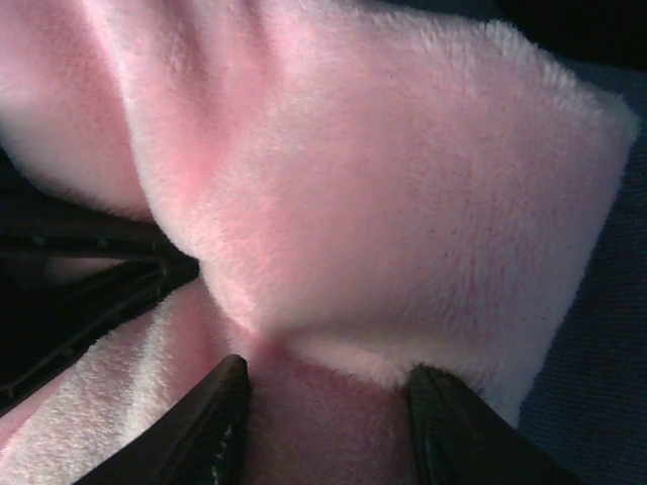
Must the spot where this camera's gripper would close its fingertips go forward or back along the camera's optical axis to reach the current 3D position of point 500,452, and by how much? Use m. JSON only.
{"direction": "back", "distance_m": 0.041}

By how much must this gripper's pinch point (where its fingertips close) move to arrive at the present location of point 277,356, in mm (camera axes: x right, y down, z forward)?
(-13, -4, 4)

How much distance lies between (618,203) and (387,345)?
2.72 inches

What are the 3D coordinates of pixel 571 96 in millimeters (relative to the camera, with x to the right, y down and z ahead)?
(61, -35, 96)

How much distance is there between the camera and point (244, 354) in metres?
0.102

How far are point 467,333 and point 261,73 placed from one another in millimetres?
87

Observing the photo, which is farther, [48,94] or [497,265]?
[48,94]

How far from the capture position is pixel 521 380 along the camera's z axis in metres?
0.092

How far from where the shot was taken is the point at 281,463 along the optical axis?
3.34 inches

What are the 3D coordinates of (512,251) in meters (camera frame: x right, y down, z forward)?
(0.044, 0.003, 0.091)

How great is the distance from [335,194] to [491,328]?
0.048 metres

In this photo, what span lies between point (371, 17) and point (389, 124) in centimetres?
2.9

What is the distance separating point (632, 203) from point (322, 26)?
0.297 ft

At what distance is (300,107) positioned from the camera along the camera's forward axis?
0.351 ft

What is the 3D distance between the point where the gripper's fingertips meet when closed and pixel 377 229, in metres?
0.037

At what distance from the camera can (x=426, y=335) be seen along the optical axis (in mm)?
90

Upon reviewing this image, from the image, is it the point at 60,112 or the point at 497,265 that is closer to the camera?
the point at 497,265

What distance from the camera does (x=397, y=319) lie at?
0.092m

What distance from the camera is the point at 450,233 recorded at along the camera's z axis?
92mm

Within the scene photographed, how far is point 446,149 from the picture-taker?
0.096 meters

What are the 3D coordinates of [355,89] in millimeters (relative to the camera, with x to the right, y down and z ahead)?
(8, -40, 104)

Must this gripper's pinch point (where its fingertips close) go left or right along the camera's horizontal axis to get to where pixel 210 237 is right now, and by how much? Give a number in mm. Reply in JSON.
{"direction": "left", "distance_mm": 31}

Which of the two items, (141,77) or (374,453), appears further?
(141,77)

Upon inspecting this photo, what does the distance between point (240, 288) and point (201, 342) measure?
0.018 m

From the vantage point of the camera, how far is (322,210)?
0.328 ft
